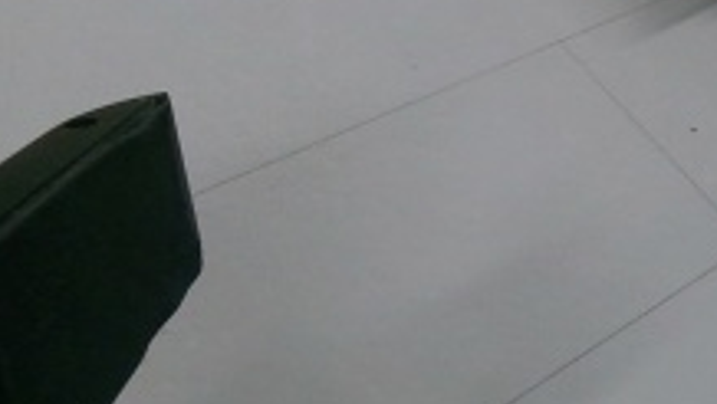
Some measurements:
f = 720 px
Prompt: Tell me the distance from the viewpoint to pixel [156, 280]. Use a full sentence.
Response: The depth at pixel [156, 280] is 3.5 inches.

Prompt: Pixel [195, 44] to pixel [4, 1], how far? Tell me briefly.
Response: Straight-line distance, pixel [195, 44] to pixel [4, 1]: 2.5 inches.

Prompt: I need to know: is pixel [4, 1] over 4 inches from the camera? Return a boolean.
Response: True

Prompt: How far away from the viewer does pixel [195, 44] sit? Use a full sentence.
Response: Pixel [195, 44] is at a depth of 9.4 inches.

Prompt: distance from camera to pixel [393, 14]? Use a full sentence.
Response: From where the picture was taken, pixel [393, 14] is about 9.7 inches away.

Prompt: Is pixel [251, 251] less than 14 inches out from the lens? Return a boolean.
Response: True

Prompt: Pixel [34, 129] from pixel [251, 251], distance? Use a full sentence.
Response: The segment joining pixel [34, 129] and pixel [251, 251] has a length of 3.0 inches.

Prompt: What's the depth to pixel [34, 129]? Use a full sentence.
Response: The distance between the lens and pixel [34, 129] is 8.7 inches.

